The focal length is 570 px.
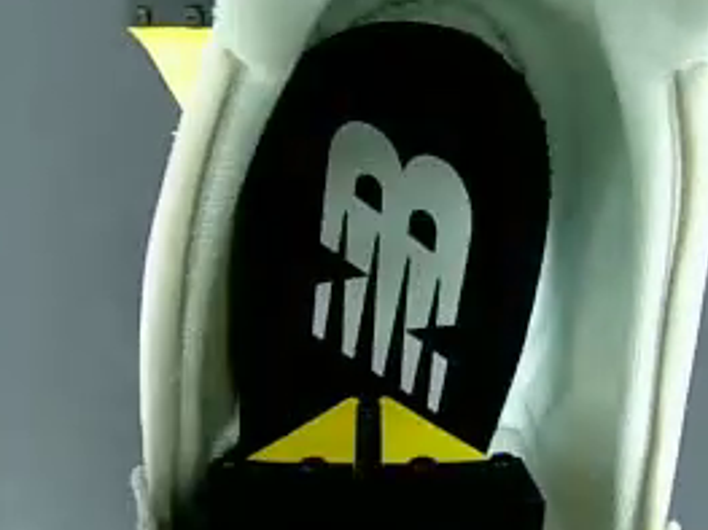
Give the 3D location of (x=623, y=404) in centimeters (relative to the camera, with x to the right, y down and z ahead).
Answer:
(3.8, 2.1, 7.2)

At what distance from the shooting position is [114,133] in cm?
15.2

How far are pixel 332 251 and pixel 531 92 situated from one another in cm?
4.8

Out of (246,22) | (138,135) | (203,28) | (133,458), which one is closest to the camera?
(246,22)

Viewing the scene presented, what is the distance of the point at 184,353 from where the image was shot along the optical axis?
77mm

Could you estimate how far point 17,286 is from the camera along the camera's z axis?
16.6 cm

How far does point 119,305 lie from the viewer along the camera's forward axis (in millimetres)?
163

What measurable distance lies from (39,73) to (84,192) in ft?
0.136

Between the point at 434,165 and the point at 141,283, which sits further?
the point at 141,283

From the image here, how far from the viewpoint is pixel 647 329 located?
0.069 m

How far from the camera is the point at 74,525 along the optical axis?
0.186 m

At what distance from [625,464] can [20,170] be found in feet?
0.587

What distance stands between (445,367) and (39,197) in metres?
0.133

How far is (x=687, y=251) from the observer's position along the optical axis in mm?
65

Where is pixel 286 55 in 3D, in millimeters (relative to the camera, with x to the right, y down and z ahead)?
(-9, -26, 66)

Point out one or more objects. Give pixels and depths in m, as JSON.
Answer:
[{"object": "black insole", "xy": [386, 205], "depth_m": 0.106}]

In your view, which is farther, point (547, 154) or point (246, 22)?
point (547, 154)

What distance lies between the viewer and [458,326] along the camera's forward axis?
0.362ft
